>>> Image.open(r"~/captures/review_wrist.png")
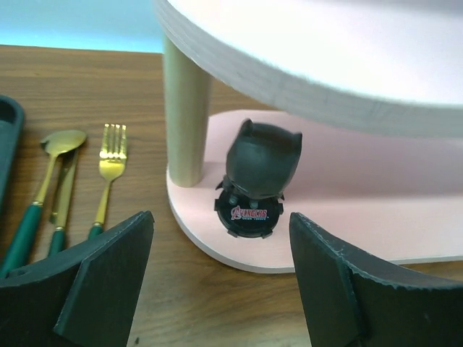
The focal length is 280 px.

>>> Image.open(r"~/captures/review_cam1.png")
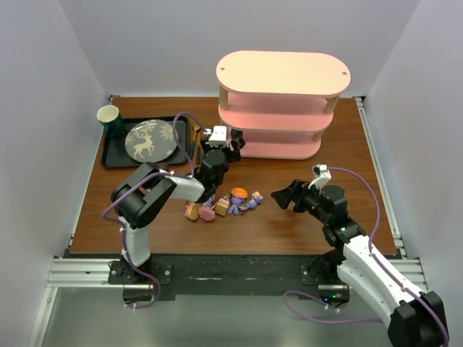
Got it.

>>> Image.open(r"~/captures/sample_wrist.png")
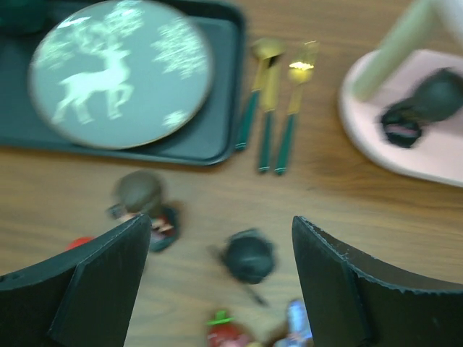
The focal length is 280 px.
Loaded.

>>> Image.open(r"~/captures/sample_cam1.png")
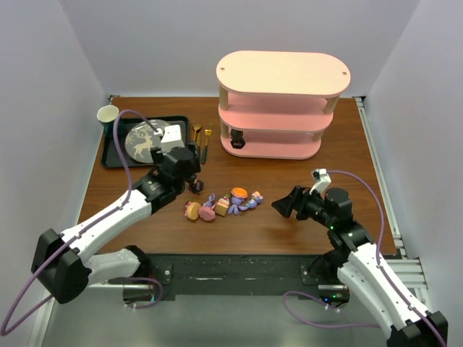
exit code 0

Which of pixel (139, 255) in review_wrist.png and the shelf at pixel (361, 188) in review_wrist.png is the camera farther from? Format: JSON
{"answer": "shelf at pixel (361, 188) in review_wrist.png"}
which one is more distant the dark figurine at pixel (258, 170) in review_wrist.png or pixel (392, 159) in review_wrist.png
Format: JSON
{"answer": "pixel (392, 159) in review_wrist.png"}
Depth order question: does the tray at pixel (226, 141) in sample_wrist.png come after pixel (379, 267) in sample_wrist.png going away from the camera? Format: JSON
{"answer": true}
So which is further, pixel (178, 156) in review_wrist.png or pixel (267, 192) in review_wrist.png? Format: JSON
{"answer": "pixel (178, 156) in review_wrist.png"}
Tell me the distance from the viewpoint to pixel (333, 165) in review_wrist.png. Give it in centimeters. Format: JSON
{"answer_cm": 29.0}
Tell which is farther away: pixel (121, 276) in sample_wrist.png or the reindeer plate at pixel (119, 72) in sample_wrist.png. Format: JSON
{"answer": "reindeer plate at pixel (119, 72) in sample_wrist.png"}
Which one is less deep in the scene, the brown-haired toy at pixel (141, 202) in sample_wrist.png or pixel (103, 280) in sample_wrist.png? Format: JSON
{"answer": "pixel (103, 280) in sample_wrist.png"}
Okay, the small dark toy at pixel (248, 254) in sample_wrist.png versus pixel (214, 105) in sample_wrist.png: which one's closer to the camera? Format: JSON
{"answer": "small dark toy at pixel (248, 254) in sample_wrist.png"}
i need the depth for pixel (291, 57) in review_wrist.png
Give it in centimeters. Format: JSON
{"answer_cm": 8.7}
